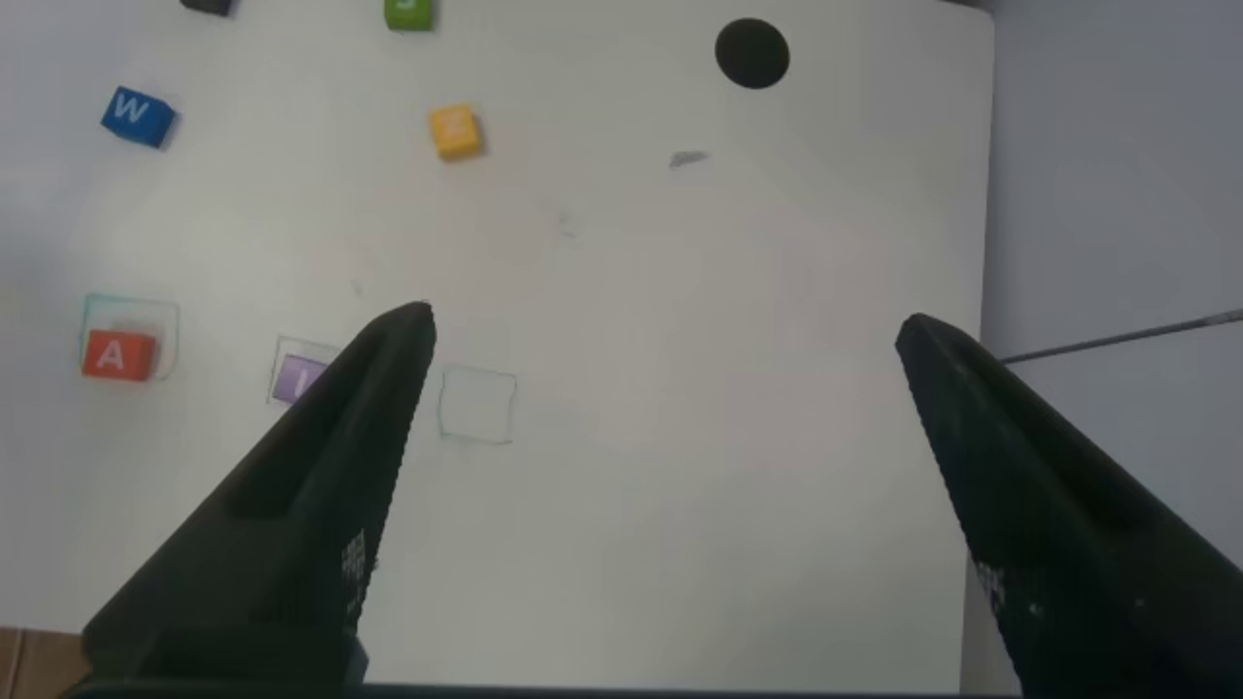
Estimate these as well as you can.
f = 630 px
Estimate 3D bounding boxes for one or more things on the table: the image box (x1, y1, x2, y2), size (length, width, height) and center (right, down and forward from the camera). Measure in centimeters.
1. red letter block: [82, 330, 155, 381]; [3.5, 2.8, 1.6]; [-31.8, 0.4, 39.7] cm
2. blue letter block: [101, 87, 175, 148]; [3.4, 3.1, 1.7]; [-32.2, -15.3, 41.9] cm
3. yellow letter block: [429, 105, 482, 161]; [3.3, 3.1, 1.8]; [-11.6, -15.0, 44.4] cm

